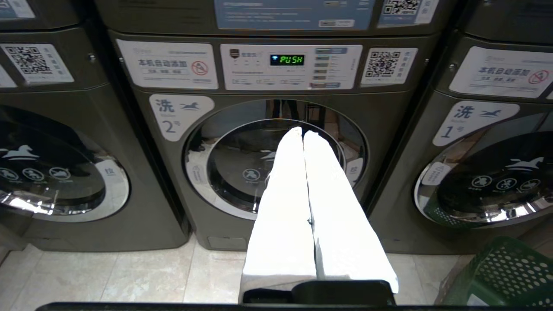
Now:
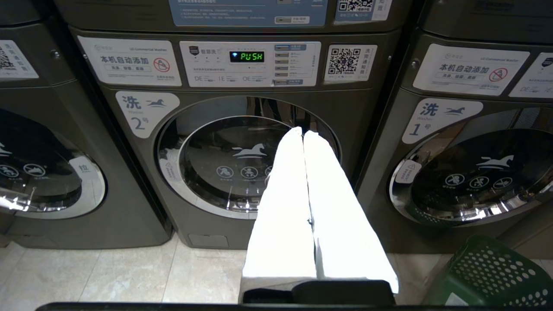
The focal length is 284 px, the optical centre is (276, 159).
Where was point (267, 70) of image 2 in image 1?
[306, 73]
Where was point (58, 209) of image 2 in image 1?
[82, 212]
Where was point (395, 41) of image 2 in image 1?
[434, 44]
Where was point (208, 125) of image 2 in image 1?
[240, 127]
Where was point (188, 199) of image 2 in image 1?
[211, 202]
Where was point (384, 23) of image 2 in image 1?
[426, 26]
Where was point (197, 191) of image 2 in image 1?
[221, 194]
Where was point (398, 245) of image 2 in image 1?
[417, 246]
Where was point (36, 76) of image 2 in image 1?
[71, 80]
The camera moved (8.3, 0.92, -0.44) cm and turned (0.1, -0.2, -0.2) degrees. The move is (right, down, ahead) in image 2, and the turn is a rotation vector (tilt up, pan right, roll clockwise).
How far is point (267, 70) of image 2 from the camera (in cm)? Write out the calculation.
Match in image 1: (306, 73)
Lens distortion: small
Corrected for the turn = (306, 73) rotated by (-0.1, 0.2, 0.2) degrees = (307, 74)
Disparity in x = 307 - 267 = 40 px
Pixels from centre = 307 - 276 = 31 px
Depth = (focal length * move right - pixels from centre * move ahead) / disparity = (284 * 8.3 - 31 * (-0.44)) / 40 = (2357.2 - (-13.64)) / 40 = 2370.84 / 40 = 59.3 cm
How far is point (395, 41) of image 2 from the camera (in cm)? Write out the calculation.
Match in image 1: (434, 44)
Lens distortion: small
Corrected for the turn = (434, 44) rotated by (-0.1, 0.2, 0.2) degrees = (436, 45)
Disparity in x = 436 - 395 = 41 px
Pixels from centre = 436 - 276 = 160 px
Depth = (focal length * move right - pixels from centre * move ahead) / disparity = (284 * 8.3 - 160 * (-0.44)) / 41 = (2357.2 - (-70.4)) / 41 = 2427.6 / 41 = 59.2 cm
